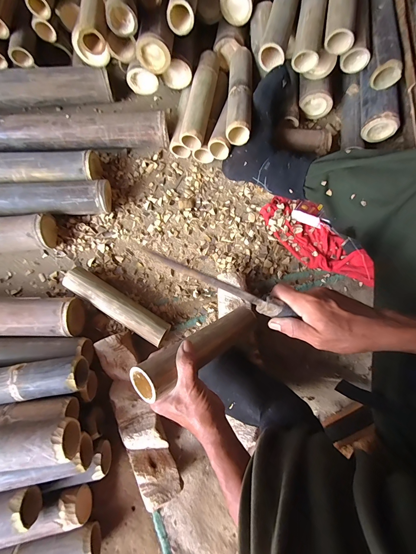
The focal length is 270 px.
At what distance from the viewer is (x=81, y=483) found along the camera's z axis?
47.3cm

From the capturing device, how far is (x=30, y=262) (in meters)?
0.62

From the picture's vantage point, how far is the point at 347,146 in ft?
2.15

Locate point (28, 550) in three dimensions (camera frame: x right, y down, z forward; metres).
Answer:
(-0.293, 0.448, 0.444)

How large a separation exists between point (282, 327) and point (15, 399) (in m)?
0.44

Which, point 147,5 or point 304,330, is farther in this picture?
point 147,5

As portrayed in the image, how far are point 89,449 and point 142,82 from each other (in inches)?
30.22

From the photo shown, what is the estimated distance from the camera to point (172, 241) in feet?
2.08

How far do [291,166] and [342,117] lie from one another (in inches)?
11.79

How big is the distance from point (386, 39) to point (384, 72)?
7.0 centimetres

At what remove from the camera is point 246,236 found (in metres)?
0.63

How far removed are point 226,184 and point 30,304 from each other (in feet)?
1.65

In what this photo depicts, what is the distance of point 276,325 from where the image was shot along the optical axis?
37.4 centimetres

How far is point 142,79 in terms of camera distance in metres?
0.63

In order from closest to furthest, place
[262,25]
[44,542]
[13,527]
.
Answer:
[13,527], [44,542], [262,25]

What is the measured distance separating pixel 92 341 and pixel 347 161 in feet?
1.98

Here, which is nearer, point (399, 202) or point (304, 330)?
point (304, 330)

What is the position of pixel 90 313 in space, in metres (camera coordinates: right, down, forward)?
(-0.252, 0.078, 0.584)

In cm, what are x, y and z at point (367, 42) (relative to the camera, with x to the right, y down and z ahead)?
(32.8, -48.2, 55.8)

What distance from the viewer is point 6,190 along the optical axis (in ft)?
1.88

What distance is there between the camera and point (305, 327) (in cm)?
35.2

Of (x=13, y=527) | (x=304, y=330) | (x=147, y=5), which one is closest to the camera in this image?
(x=304, y=330)

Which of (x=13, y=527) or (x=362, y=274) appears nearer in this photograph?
(x=13, y=527)
